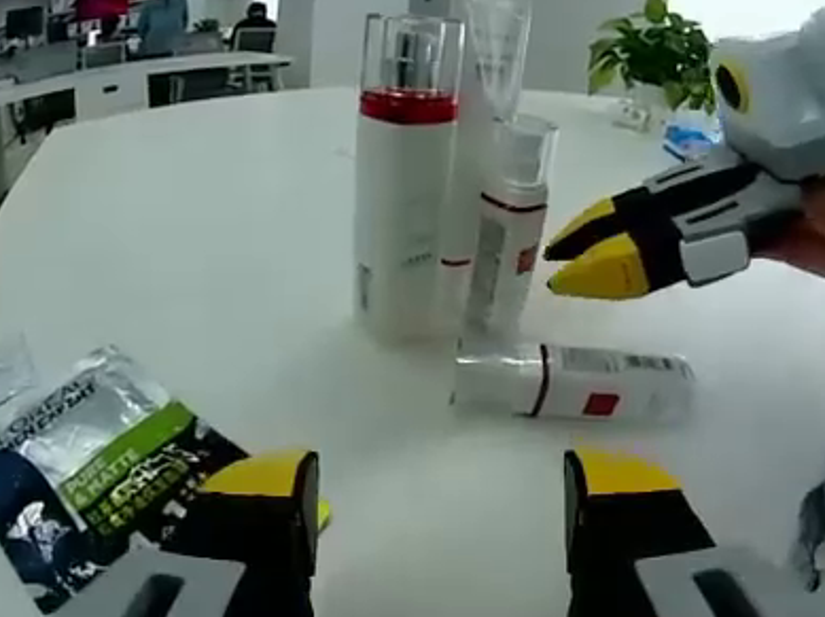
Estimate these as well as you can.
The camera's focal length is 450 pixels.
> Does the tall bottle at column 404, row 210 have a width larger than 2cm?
Yes
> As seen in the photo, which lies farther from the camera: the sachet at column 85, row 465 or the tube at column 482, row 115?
The tube
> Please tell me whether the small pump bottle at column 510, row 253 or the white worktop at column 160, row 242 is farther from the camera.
The white worktop
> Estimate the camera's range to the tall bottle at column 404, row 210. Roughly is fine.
~21cm
